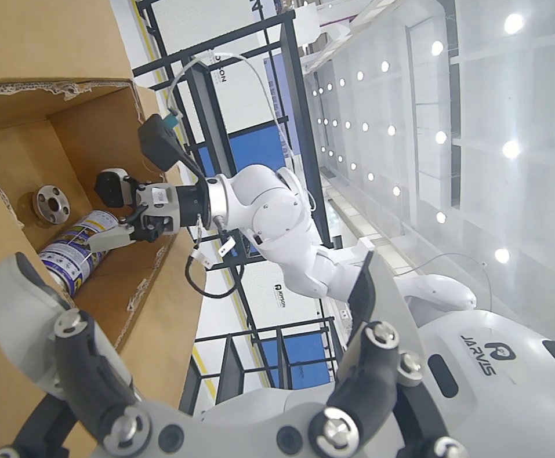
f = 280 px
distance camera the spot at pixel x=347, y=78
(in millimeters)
The depth is 6102 mm.
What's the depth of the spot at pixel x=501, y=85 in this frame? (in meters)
Approximately 3.90 m.
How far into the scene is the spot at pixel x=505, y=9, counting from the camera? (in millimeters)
Its depth is about 3591 mm.
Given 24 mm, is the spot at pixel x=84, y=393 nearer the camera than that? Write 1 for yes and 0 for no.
0
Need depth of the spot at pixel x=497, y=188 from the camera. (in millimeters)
I'd say 4297 mm.
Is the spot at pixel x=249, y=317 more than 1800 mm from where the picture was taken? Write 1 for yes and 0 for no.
1
